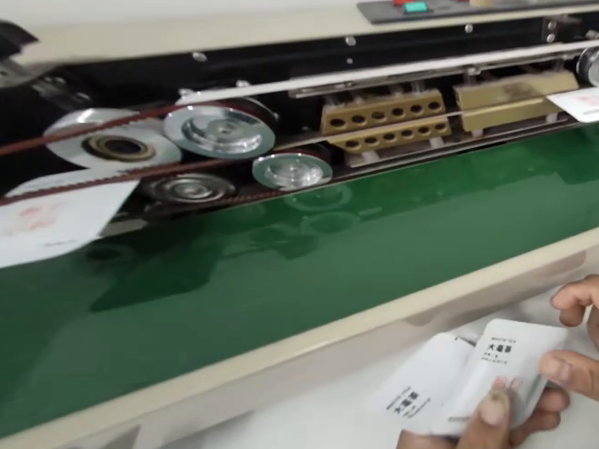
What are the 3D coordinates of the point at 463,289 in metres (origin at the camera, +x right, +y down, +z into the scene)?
(0.076, 0.053, 0.160)

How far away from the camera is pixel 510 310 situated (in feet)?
0.813

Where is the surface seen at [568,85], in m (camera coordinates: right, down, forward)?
(0.186, -0.151, 0.163)

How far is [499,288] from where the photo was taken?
0.515ft

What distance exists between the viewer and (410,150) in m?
0.259

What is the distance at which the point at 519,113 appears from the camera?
201 millimetres

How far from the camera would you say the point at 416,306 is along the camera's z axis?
0.545ft

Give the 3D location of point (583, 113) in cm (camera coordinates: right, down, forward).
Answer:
(17.4, -10.4, 14.0)

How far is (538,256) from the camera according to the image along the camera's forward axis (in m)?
0.144

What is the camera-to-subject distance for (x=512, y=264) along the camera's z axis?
151 millimetres

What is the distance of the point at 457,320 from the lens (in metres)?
0.217

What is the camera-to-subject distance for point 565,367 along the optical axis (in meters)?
0.134
